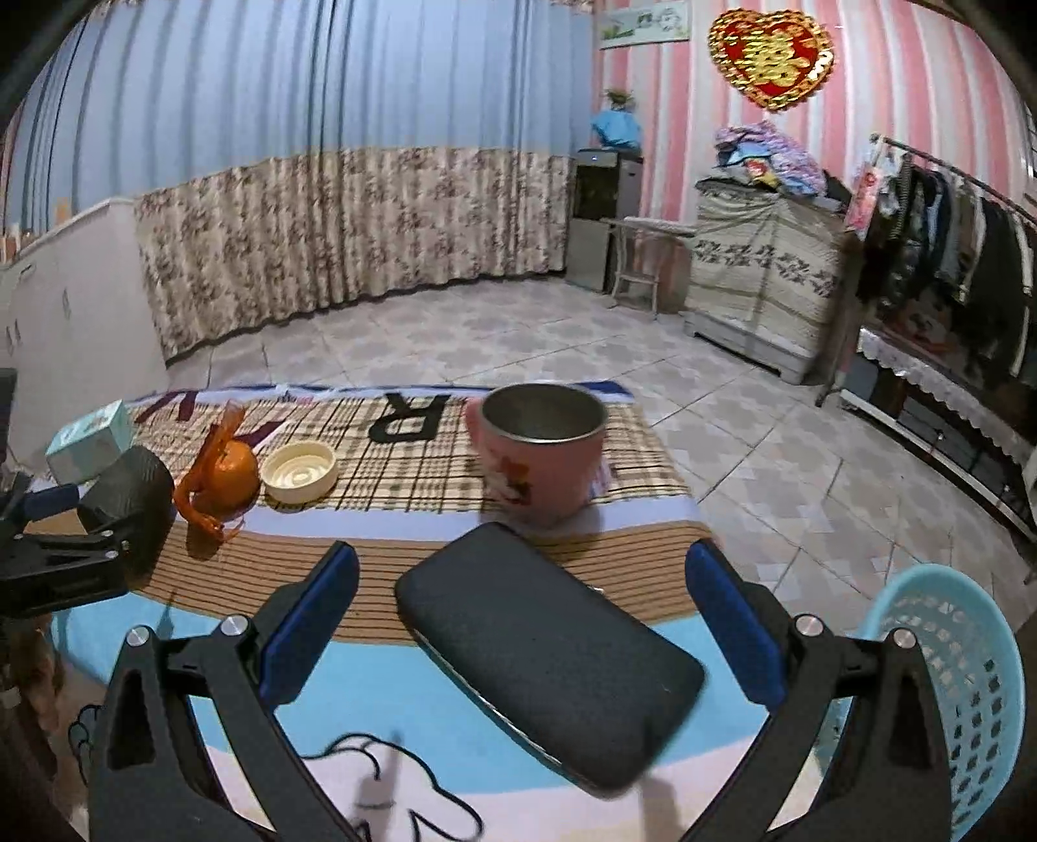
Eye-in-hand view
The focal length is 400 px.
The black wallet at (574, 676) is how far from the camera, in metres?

That's 0.151 m.

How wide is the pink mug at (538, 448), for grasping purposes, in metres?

It's about 0.075 m across.

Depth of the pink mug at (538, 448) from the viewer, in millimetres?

Roughly 209 mm from the viewpoint.

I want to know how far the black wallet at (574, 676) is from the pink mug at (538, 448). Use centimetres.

approx 11.6 cm

